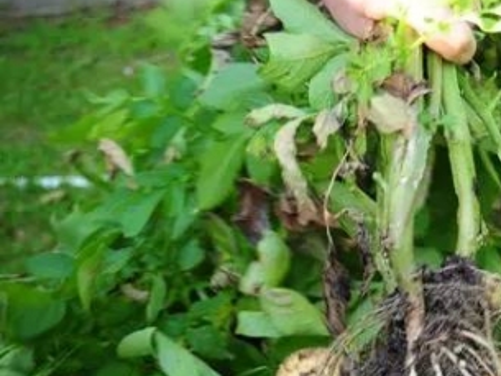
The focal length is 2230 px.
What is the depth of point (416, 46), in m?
1.299
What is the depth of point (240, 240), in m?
1.534
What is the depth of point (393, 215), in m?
1.301
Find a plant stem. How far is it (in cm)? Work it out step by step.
Pixel: (404, 188)
Edge pixels: (398, 286), (416, 48)
Span in the image = √((416 − 398)² + (286 − 48)²) = 239 px
Physical span ≈ 13.9 cm
Depth = focal length × physical span / span in the image = 2230 × 13.9 / 239 = 129.7 cm
